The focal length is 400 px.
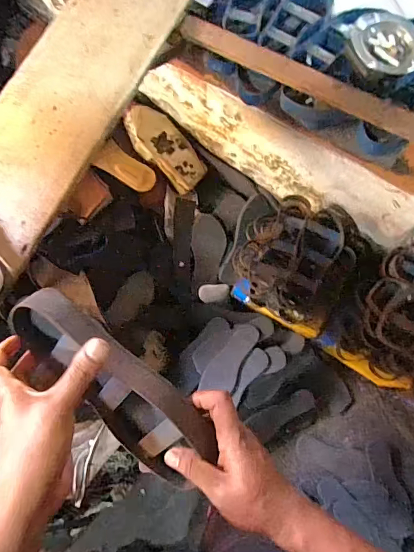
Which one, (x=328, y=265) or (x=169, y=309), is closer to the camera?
(x=328, y=265)

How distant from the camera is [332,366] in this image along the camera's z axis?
121.9 cm

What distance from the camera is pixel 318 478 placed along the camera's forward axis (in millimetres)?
1154

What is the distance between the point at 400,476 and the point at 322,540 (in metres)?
1.021

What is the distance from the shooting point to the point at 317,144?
0.793 meters

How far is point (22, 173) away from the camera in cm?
59.3

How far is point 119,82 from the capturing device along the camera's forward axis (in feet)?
2.047

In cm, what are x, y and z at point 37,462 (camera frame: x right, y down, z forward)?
(-12.7, 14.0, 29.9)

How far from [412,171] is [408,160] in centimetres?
2.5

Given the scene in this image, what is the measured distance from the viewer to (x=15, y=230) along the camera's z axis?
0.577 meters

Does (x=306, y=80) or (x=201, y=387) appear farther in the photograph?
(x=201, y=387)

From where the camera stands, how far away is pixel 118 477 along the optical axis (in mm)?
1115

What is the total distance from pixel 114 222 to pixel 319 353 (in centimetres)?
71.7

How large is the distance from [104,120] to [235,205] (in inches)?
20.38

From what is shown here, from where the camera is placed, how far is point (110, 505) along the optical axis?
1.101 m

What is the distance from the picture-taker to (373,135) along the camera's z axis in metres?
0.688

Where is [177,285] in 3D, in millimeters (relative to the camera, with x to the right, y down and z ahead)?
(-82, 28, 1121)

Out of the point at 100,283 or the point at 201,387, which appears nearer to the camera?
the point at 100,283

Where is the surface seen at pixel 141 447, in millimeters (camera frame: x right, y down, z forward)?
(-70, 183, 428)

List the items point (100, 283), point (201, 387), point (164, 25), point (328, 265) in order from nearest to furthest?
point (164, 25)
point (328, 265)
point (100, 283)
point (201, 387)

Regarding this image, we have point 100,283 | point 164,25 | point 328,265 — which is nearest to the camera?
point 164,25

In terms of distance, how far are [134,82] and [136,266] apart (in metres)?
0.534

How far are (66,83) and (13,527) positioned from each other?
0.589 meters
